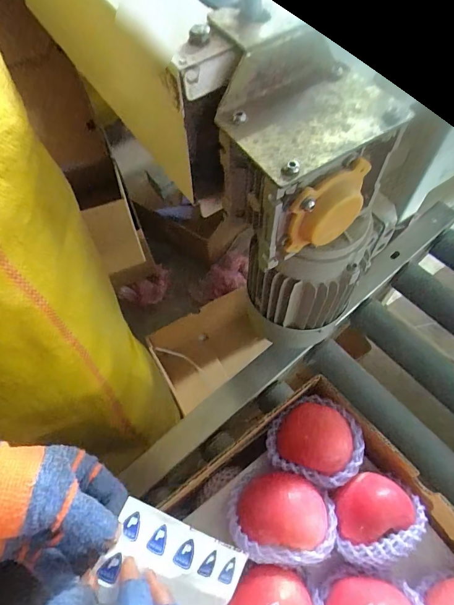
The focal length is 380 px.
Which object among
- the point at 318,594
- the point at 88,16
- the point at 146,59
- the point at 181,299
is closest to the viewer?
the point at 318,594

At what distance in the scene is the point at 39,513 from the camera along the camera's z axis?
213 mm

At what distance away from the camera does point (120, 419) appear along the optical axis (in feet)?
1.739

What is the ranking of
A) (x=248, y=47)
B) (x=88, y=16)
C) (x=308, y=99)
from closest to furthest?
1. (x=248, y=47)
2. (x=308, y=99)
3. (x=88, y=16)

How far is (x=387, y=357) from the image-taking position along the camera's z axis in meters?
0.674

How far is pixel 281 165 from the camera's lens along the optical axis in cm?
24.8

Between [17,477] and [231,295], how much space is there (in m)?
0.833

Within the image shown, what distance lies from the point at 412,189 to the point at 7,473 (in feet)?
2.293

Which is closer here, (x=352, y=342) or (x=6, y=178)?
(x=6, y=178)

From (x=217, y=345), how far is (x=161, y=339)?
17.3 centimetres

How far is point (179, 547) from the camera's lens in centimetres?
24.6

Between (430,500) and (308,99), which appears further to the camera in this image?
(430,500)

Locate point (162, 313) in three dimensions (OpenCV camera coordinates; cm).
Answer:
(-21.0, 3.7, 124.0)

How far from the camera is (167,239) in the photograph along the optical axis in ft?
4.046

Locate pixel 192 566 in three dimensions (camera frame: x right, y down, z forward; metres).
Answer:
(-0.022, 0.170, 0.245)

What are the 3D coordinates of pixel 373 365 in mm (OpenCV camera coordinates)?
(265, 113, 686)

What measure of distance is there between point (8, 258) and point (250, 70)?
0.785 feet

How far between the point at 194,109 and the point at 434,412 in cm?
62.4

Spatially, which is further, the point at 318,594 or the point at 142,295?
the point at 142,295

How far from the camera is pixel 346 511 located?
37.8cm

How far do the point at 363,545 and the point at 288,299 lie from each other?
24.8 cm

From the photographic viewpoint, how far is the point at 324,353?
61.8cm
